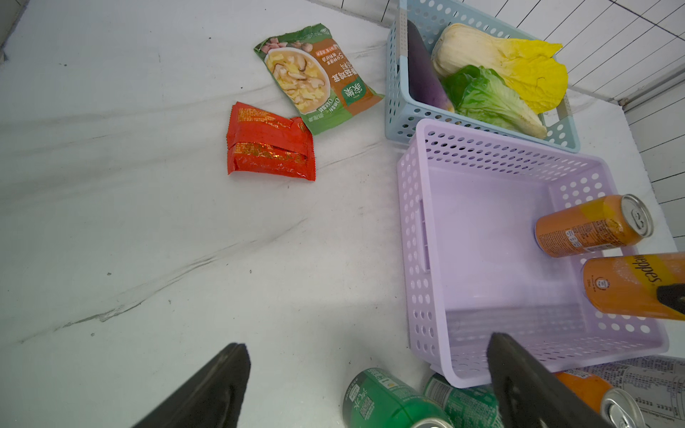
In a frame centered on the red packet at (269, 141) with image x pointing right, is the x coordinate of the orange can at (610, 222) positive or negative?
positive

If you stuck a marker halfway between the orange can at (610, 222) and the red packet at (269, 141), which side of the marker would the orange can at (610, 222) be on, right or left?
right

